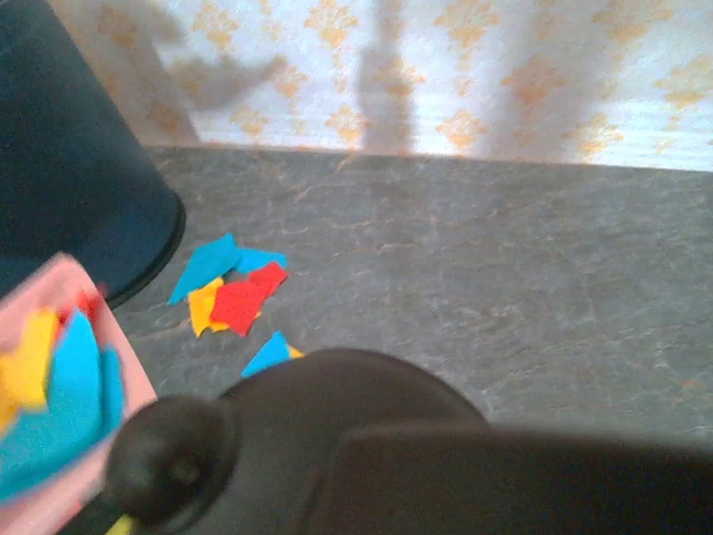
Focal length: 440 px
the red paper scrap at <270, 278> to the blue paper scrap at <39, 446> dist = 27.7 cm
